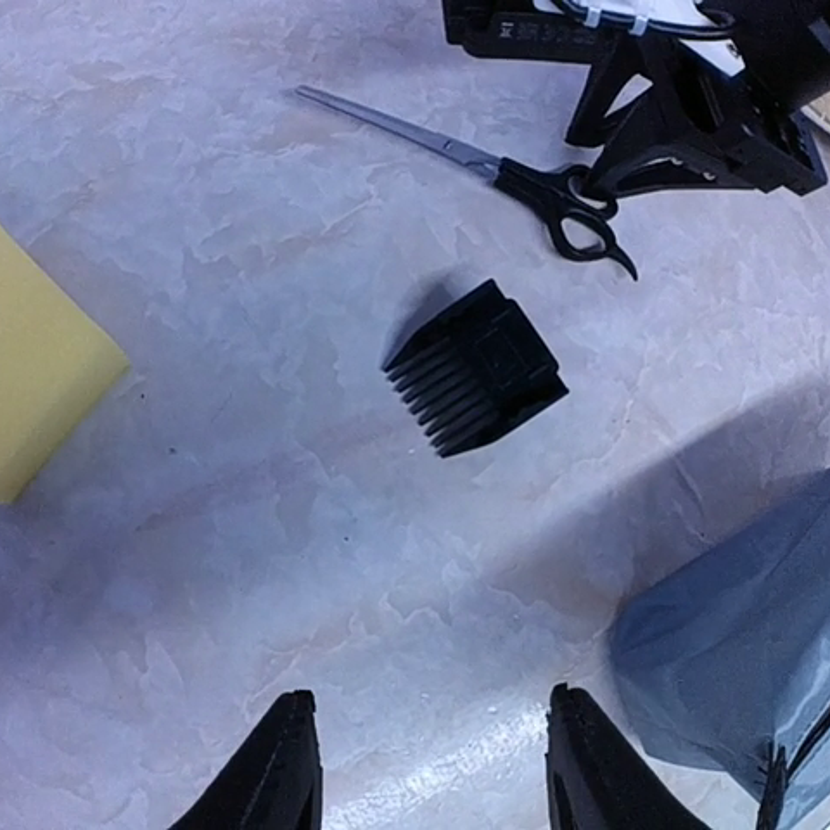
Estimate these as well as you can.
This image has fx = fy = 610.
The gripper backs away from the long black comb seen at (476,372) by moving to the left.
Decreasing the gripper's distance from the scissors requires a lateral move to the right.
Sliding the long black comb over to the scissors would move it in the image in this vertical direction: up.
